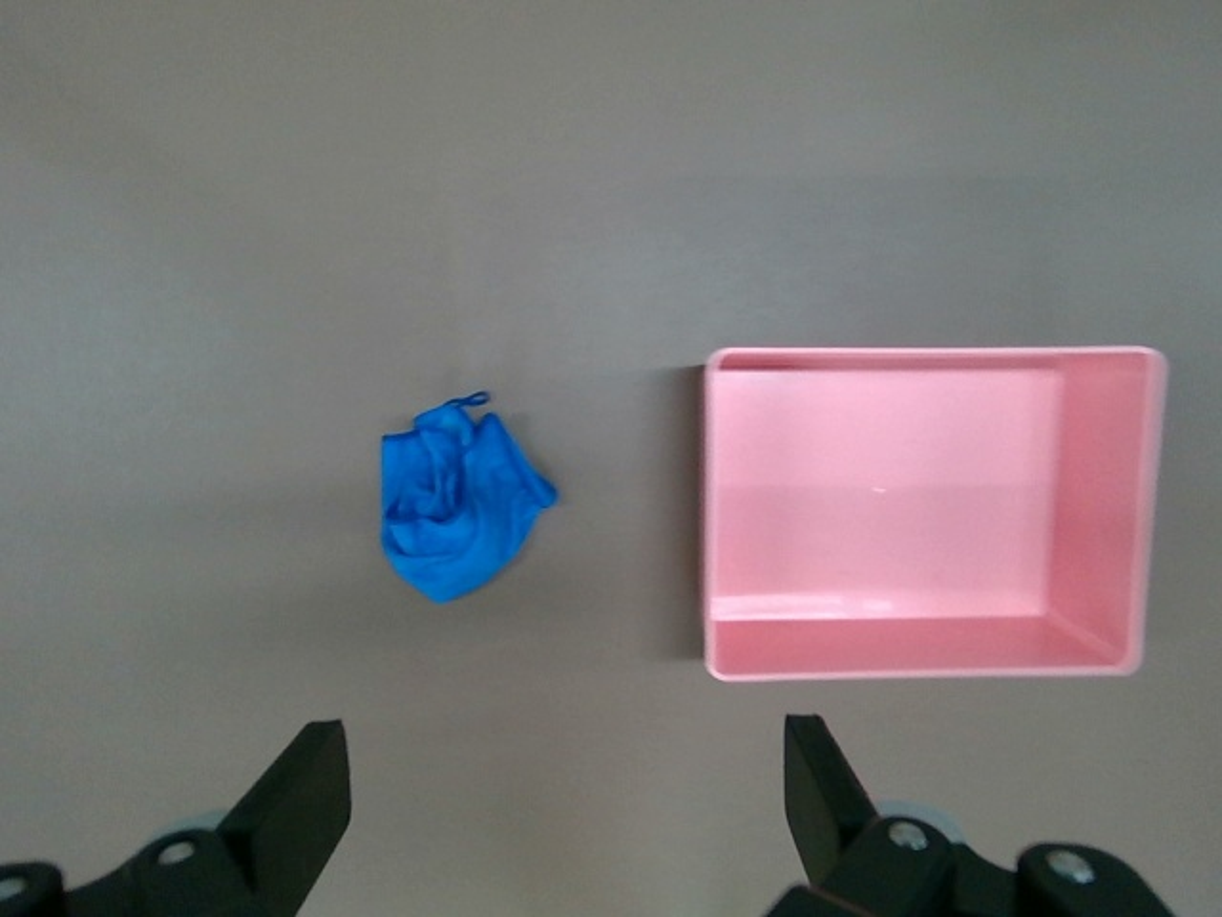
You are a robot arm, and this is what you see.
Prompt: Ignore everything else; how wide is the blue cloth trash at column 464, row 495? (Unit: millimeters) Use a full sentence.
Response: Width-wise, the blue cloth trash at column 464, row 495 comes in at 134mm.

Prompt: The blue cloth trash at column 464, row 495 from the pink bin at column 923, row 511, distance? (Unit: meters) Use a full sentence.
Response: The vector from the blue cloth trash at column 464, row 495 to the pink bin at column 923, row 511 has a length of 0.379m.

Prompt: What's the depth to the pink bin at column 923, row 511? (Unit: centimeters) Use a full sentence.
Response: In camera coordinates, the pink bin at column 923, row 511 has a depth of 61.8cm.

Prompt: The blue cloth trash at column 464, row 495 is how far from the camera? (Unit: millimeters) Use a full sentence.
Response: The estimated depth of the blue cloth trash at column 464, row 495 from the camera is 589mm.

